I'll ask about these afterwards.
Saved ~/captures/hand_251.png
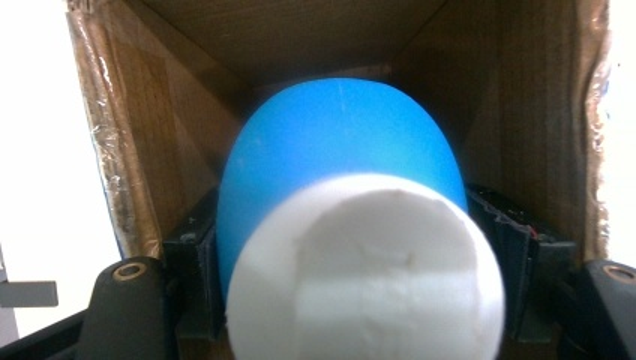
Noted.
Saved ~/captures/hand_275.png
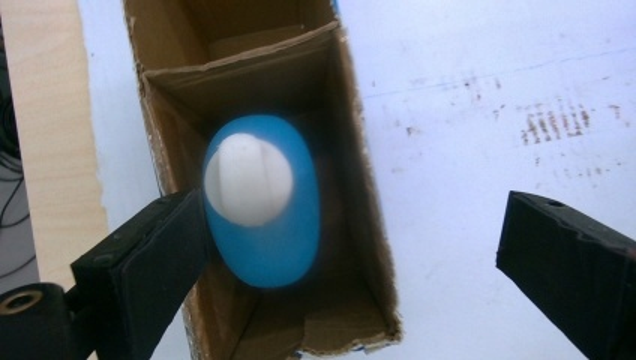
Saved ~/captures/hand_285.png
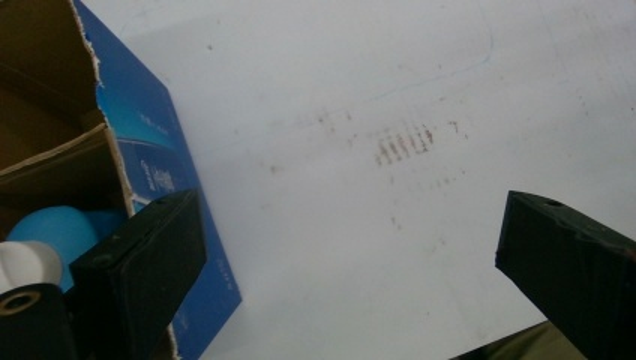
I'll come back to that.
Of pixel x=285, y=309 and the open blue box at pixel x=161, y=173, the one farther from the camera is pixel x=285, y=309.
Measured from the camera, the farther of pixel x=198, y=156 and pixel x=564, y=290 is pixel x=198, y=156.
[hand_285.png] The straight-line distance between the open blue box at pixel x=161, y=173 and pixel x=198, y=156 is 11 cm.
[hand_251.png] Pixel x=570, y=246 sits 6 cm from the camera.
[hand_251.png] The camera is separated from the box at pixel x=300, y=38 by 11 cm.
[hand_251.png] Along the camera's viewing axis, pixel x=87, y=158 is 24 cm out.
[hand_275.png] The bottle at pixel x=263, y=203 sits 12 cm from the camera.
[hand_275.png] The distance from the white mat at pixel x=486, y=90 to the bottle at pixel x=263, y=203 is 30 cm.
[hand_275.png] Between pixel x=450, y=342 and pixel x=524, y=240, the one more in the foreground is pixel x=524, y=240.
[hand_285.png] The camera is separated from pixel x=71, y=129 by 32 cm.
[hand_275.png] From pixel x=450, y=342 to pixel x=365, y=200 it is 23 cm.
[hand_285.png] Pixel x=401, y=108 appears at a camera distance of 37 cm.
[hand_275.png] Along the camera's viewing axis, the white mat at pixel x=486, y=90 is 32 cm out.
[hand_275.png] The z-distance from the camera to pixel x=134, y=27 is 15 cm.
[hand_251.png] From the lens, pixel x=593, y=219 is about 7 cm away.
